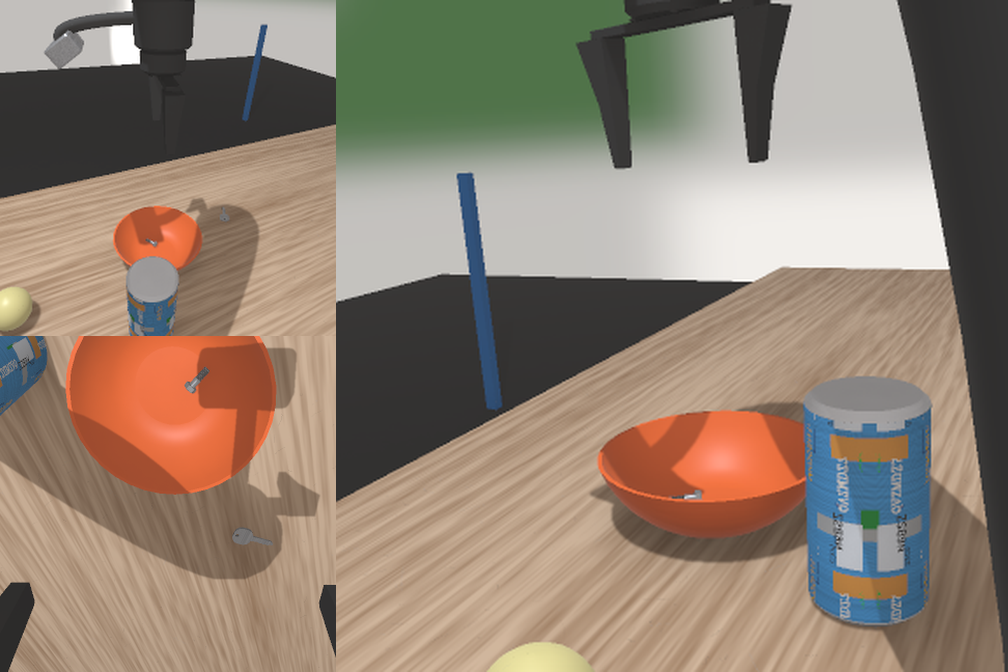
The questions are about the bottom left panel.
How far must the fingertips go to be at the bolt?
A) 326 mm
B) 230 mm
B
